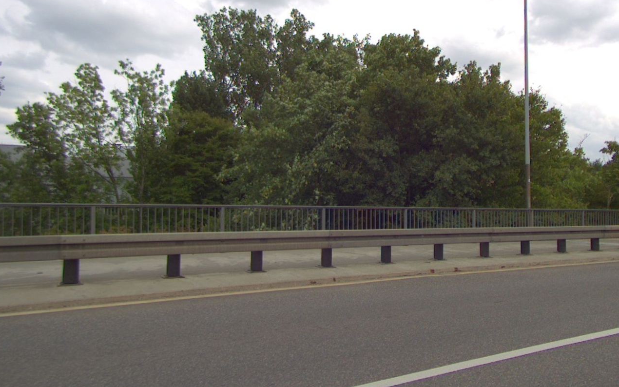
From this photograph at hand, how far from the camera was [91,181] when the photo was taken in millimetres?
36584

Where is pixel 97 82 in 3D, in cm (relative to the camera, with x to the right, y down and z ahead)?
(-1510, -767, 3590)

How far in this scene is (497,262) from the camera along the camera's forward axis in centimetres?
949

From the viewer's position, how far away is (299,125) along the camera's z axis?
60.1ft

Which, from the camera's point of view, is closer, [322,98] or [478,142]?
[478,142]

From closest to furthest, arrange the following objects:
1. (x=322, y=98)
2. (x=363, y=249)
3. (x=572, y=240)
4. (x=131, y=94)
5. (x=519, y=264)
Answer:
(x=519, y=264), (x=363, y=249), (x=572, y=240), (x=322, y=98), (x=131, y=94)

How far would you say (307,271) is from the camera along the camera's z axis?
7830mm

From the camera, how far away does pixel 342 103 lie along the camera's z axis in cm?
2135

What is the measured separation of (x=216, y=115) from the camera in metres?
41.2

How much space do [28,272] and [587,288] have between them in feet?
27.9

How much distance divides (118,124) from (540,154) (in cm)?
2871

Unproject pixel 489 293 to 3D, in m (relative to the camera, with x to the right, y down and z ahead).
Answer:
(2.60, 1.39, 6.71)

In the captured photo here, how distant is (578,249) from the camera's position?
1127cm

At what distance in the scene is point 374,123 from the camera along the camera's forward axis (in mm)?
18234

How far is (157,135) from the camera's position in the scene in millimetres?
35401

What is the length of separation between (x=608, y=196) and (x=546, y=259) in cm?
2019

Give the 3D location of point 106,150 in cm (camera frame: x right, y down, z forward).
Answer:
(-1451, -296, 3595)

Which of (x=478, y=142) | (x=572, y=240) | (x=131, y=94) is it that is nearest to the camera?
(x=572, y=240)

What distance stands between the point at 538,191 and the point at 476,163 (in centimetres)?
266

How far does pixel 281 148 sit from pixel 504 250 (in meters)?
14.1

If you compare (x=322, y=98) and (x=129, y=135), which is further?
(x=129, y=135)

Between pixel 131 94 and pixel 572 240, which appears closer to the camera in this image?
pixel 572 240

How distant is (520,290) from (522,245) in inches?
169
